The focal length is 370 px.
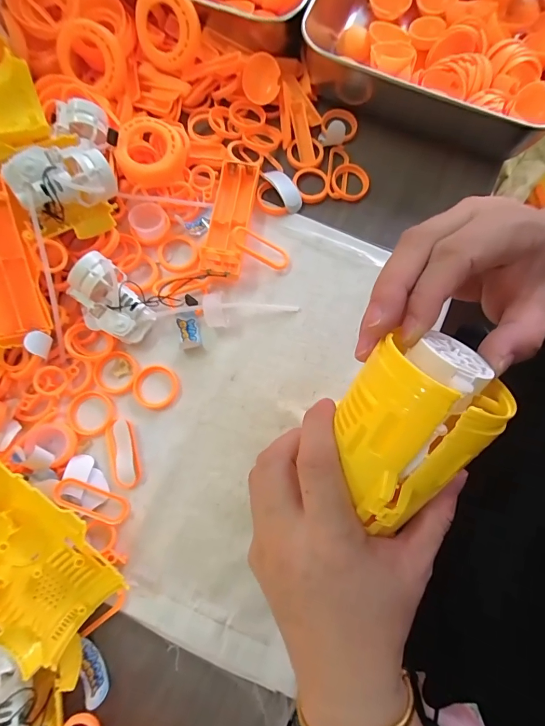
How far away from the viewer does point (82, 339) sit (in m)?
0.306

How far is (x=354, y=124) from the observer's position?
0.363m

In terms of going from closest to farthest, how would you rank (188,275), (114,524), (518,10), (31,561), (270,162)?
(31,561), (114,524), (188,275), (270,162), (518,10)

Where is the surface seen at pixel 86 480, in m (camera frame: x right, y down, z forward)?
(-0.139, 0.089, 0.276)

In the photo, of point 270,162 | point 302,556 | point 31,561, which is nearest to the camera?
point 302,556

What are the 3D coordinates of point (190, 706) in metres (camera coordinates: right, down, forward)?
(-0.057, 0.238, 0.250)

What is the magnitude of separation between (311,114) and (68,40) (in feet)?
0.735

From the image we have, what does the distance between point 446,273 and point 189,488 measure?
0.758 feet

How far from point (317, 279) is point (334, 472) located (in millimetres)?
207

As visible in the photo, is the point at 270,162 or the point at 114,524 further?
the point at 270,162

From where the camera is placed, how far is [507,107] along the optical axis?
1.114ft

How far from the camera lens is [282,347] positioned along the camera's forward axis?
314mm

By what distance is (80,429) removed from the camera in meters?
0.291

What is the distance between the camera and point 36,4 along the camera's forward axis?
346mm

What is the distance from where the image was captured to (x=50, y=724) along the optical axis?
229mm

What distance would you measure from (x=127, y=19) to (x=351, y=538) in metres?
0.469

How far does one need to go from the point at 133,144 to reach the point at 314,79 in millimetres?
180

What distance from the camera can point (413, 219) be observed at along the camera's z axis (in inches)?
13.75

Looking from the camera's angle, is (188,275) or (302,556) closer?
(302,556)

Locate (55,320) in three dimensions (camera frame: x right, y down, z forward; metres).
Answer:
(-0.168, -0.032, 0.290)

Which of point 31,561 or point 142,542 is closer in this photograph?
point 31,561

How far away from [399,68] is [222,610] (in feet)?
1.562

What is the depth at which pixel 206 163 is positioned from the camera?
1.161 feet
